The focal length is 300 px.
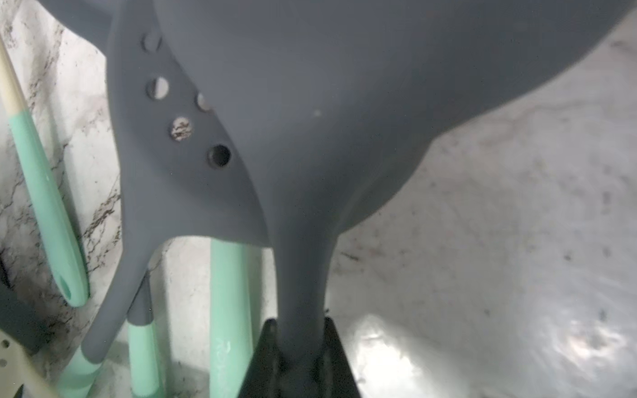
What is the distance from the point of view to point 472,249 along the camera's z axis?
95mm

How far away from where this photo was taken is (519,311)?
93 mm

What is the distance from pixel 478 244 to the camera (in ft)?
0.308

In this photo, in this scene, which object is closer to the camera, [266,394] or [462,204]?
[266,394]

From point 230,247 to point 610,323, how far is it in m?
0.113

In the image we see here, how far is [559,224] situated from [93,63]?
0.209 metres

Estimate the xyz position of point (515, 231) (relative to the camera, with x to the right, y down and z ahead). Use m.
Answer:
(0.055, 0.008, 0.090)

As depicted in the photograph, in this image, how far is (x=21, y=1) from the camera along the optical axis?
0.171 metres

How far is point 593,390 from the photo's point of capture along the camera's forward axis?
0.090 meters

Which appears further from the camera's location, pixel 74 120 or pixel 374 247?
pixel 74 120

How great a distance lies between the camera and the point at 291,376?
8.0cm

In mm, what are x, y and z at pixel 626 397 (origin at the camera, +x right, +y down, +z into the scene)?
(77, 46, 87)

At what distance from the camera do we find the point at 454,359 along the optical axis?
0.335 feet

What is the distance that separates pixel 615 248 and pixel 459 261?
0.035 meters

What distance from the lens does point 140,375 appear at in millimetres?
148

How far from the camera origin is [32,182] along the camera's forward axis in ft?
0.530

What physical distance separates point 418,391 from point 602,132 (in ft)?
0.289

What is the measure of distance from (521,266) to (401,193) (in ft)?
0.120

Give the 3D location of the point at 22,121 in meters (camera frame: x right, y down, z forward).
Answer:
(-0.168, -0.041, 0.158)

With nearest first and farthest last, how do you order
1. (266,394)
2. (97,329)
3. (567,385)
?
(266,394) → (567,385) → (97,329)

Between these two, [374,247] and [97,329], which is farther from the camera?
[97,329]

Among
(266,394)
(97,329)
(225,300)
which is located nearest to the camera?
(266,394)
